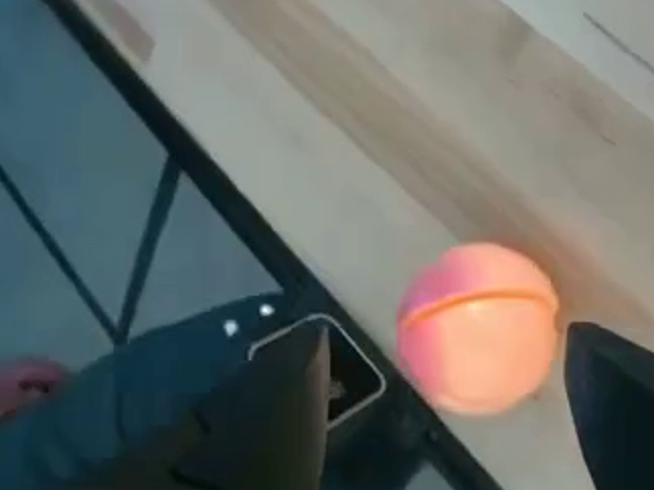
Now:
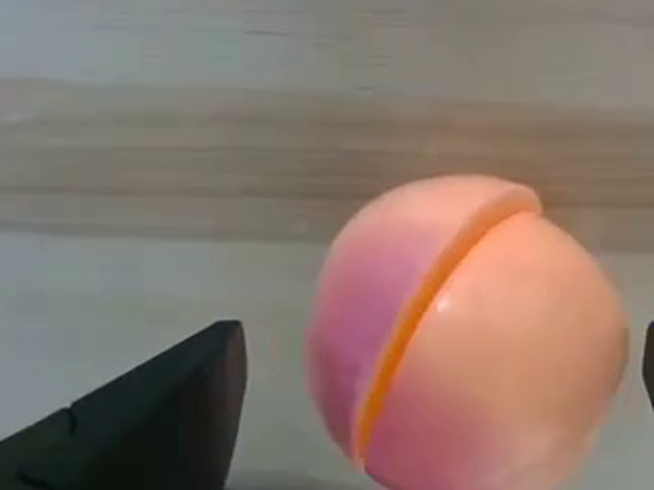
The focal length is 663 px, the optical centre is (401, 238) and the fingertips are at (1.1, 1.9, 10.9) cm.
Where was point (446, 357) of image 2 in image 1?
[454, 330]
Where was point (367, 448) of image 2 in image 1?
[402, 335]
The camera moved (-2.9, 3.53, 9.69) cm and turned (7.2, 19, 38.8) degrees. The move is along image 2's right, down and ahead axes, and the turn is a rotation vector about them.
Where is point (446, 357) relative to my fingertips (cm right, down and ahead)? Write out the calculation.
Same point in image 1: (454, 330)
Lens distortion: small
With the camera's turn undone = (454, 330) rotated by (-7.2, -19, -38.8) degrees = (323, 431)
Shift in x = 323 - 446 = -123 px
Pixels from centre = 323 - 401 = -78 px
Depth = (focal length × move right - pixels from centre × move ahead) / shift = (663 × (-2.9) - (-78) × 9.69) / (-123) = (-1922.7 - (-755.82)) / (-123) = -1166.88 / (-123) = 9.5 cm
Right of the camera = (x - centre x) × depth / focal length = (446 - 401) × 9.5 / 663 = 0.6 cm
Down from the camera = (y - centre y) × depth / focal length = (357 - 238) × 9.5 / 663 = 1.7 cm
From the fingertips = (right, down, depth) - fingertips = (0.6, 1.7, 9.5) - (1.1, 1.9, 10.9) = (-0.5, -0.2, -1.4) cm
Between the fingers? yes
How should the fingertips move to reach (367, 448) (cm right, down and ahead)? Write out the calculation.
Same point in image 1: (402, 335)
Lens distortion: small
With the camera's turn undone = (402, 335) rotated by (-7.2, -19, -38.8) degrees = (284, 473)
Shift in x = 284 - 367 = -83 px
Pixels from centre = 284 - 401 = -117 px
Depth = (focal length × move right - pixels from centre × move ahead) / shift = (663 × (-2.9) - (-117) × 9.69) / (-83) = (-1922.7 - (-1133.73)) / (-83) = -788.97 / (-83) = 9.5 cm
Right of the camera = (x - centre x) × depth / focal length = (367 - 401) × 9.5 / 663 = -0.5 cm
Down from the camera = (y - centre y) × depth / focal length = (448 - 238) × 9.5 / 663 = 3.0 cm
From the fingertips = (right, down, depth) - fingertips = (-0.5, 3.0, 9.5) - (1.1, 1.9, 10.9) = (-1.6, 1.1, -1.4) cm
Between the fingers? yes
